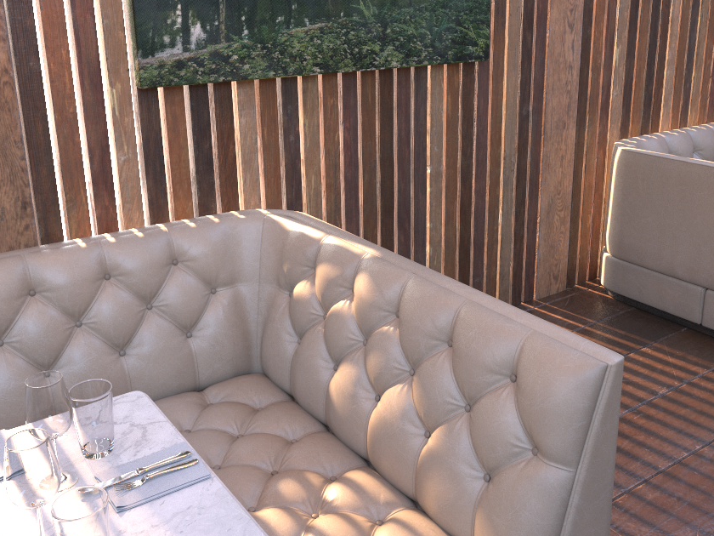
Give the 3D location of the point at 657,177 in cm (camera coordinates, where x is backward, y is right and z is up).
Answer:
(-374, 152, 46)

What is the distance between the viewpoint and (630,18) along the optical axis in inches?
158

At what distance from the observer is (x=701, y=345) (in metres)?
3.64

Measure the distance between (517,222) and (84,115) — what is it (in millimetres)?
2270

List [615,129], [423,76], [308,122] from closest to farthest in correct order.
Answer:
1. [308,122]
2. [423,76]
3. [615,129]

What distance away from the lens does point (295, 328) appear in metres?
2.67

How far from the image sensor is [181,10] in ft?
8.52

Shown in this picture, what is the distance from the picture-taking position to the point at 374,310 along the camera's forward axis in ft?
7.54

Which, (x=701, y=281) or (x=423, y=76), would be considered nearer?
(x=423, y=76)

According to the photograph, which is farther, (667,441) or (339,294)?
(667,441)

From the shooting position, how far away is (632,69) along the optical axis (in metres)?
4.14

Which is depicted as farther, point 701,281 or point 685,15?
point 685,15

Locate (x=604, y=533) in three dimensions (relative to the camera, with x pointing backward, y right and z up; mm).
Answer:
(-1879, 607, -648)

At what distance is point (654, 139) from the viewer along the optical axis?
13.6 feet

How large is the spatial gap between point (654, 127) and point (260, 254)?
2764 millimetres

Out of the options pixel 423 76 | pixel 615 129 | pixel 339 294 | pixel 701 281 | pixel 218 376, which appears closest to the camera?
pixel 339 294

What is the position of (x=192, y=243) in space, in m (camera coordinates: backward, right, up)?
(-2.73, -0.59, 0.09)

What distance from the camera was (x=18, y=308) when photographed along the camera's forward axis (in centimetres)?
244

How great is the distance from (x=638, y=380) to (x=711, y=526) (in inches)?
37.2

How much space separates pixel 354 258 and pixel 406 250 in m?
1.16

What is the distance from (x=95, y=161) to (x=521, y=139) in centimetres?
213

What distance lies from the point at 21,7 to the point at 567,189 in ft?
9.34

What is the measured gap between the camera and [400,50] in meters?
3.15
